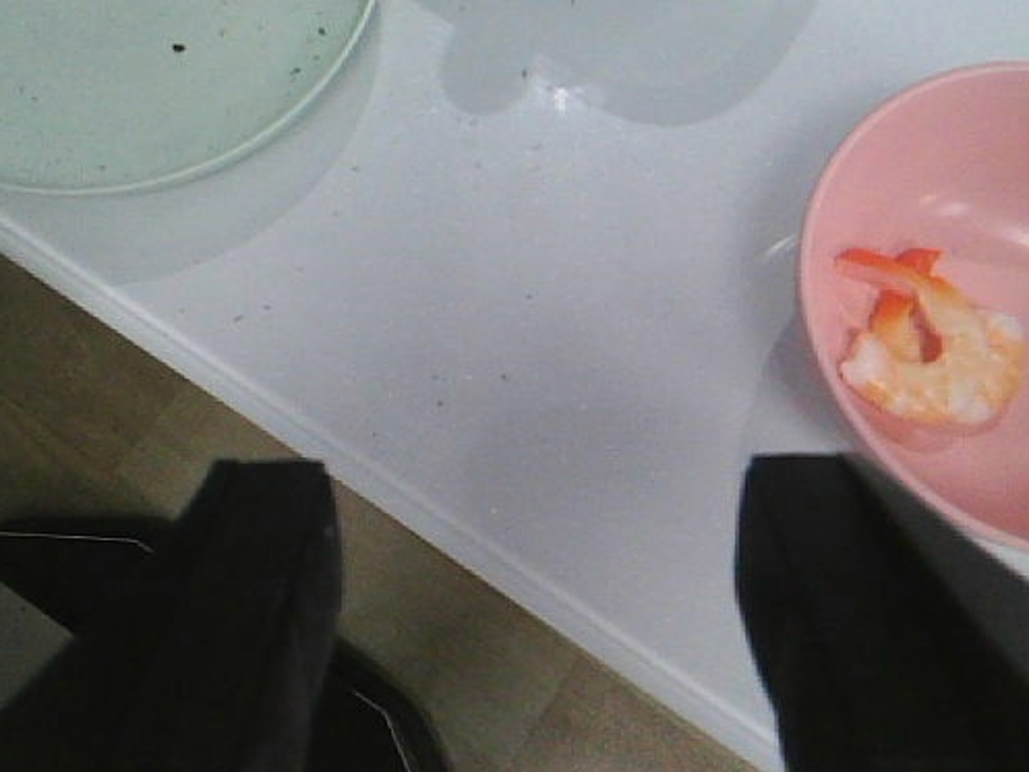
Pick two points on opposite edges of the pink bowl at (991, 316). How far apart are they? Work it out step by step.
Actual size ≈ 12.8 cm
Edge pixels: (991, 65), (991, 537)
Size in pixels = 537 - 65 = 472 px
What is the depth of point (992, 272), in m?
0.32
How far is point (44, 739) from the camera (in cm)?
7.1
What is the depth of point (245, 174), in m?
0.33
